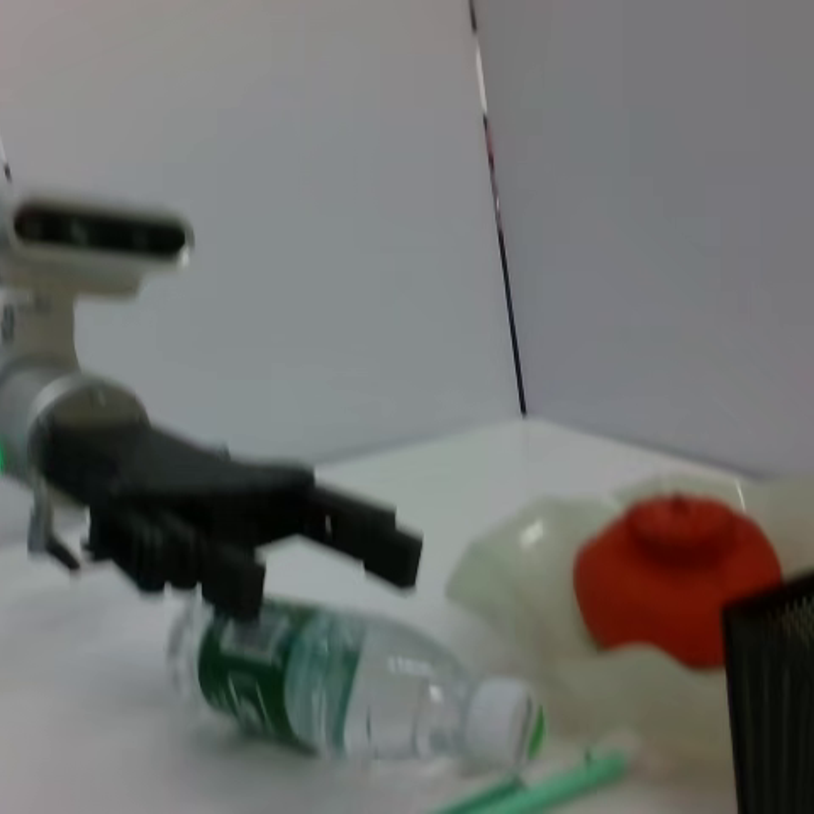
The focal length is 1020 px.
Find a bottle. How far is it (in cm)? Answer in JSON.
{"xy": [317, 679], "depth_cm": 41.7}
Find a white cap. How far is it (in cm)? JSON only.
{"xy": [506, 724], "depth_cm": 37.9}
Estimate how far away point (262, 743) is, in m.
0.464
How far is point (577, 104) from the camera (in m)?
0.768
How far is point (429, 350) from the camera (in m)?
0.913
